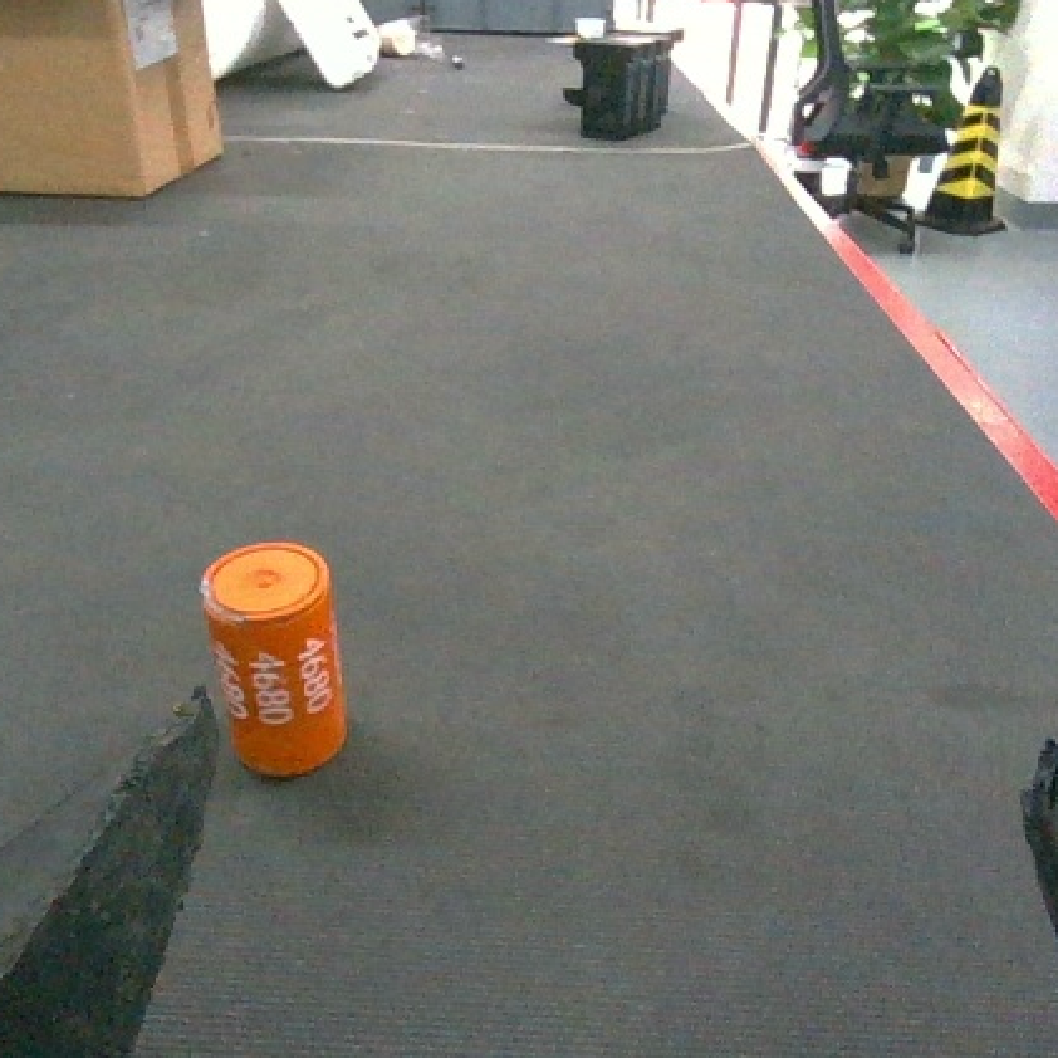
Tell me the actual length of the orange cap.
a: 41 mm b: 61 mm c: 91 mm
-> c
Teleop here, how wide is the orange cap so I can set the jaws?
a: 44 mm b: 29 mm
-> a
